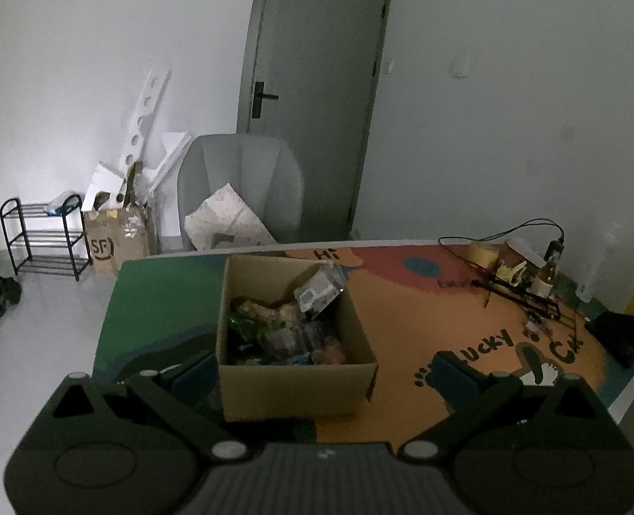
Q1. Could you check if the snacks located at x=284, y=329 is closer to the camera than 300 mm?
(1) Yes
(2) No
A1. 2

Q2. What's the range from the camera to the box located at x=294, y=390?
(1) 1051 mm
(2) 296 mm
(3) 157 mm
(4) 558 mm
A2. 2

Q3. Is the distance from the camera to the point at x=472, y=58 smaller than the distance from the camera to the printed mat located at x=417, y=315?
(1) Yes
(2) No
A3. 2

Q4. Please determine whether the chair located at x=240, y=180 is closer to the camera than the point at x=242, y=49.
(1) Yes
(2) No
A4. 1

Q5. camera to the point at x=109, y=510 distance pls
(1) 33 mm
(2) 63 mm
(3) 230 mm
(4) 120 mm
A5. 1

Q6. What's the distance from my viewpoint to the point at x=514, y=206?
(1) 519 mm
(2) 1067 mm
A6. 2

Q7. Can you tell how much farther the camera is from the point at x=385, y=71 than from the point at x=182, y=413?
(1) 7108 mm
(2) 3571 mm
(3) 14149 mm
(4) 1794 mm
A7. 4

